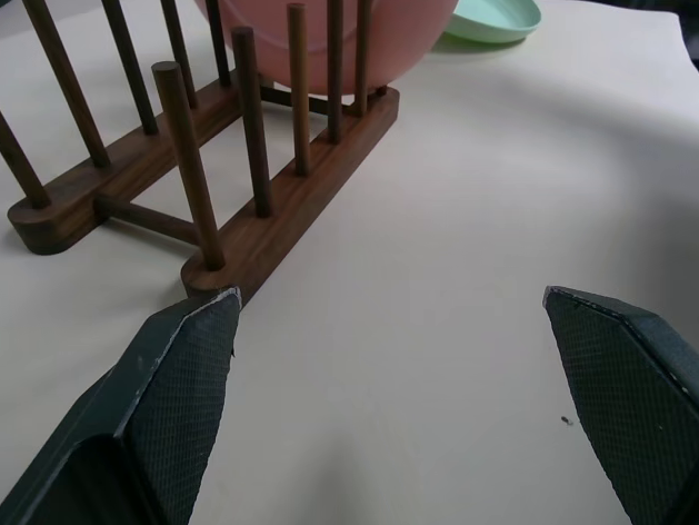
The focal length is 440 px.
distance from camera to the spot at pixel 683,89? No need to be exact. Answer: 387 millimeters
dist the spot at pixel 683,89 to the spot at pixel 409,261? No need to be exact. Answer: 357 millimeters
Is the camera more than 500 millimeters away from the spot at pixel 409,261? Answer: no
The spot at pixel 630,483 is less than 100 millimeters from camera, true? Answer: yes
What distance separates the spot at pixel 335,77 from the camera? No need to be exact. Answer: 235 millimeters
Would you say the spot at pixel 201,205 lies more than 300 millimeters from where the camera is? Answer: no
